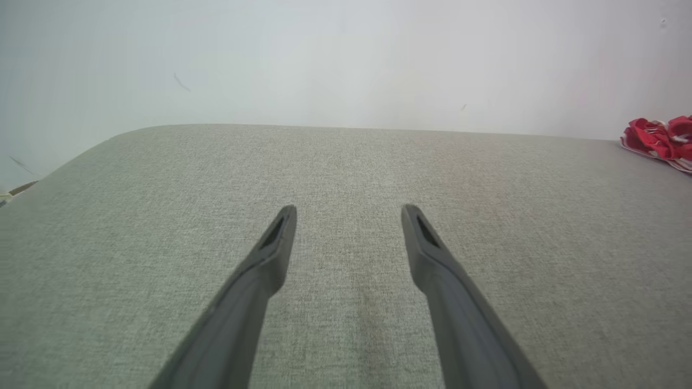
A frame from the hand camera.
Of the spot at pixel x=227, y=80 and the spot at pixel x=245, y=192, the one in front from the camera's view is the spot at pixel x=245, y=192.
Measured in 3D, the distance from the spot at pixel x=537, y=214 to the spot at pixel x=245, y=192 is 24.7 centimetres.
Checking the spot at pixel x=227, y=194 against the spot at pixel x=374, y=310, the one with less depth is the spot at pixel x=374, y=310.
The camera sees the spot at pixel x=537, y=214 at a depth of 21.5 centimetres.
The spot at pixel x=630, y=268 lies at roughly 17.4 centimetres from the camera.
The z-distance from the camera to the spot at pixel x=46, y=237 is 18.6 centimetres.
